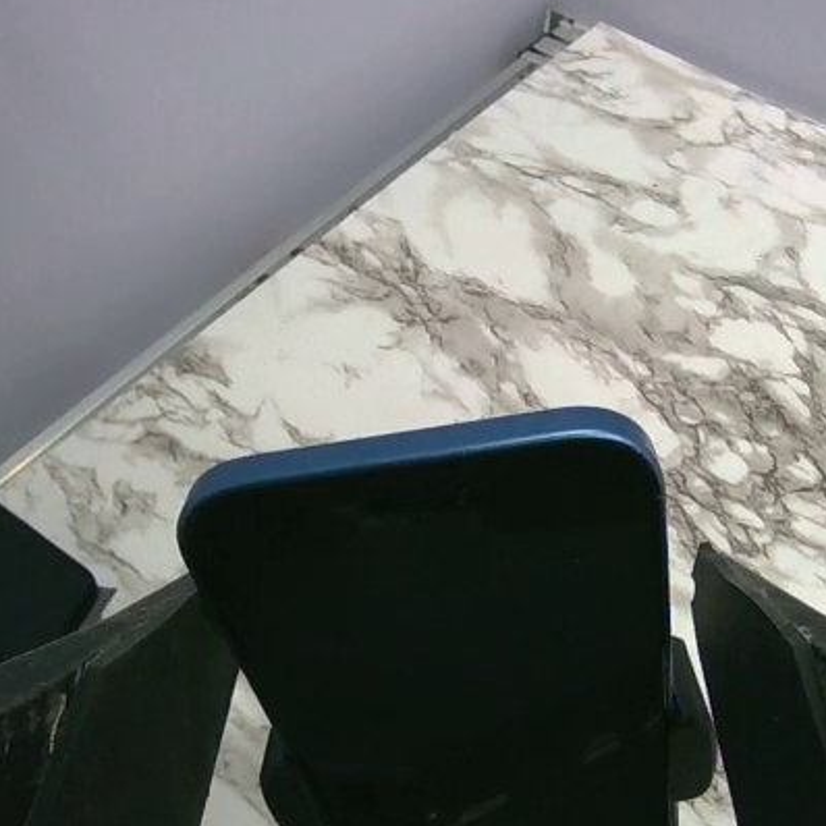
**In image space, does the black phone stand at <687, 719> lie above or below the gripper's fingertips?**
In the photo, the black phone stand at <687, 719> is below the gripper's fingertips.

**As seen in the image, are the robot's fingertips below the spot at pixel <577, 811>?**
No.

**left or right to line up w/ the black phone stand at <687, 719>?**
For the black phone stand at <687, 719>, it's right.

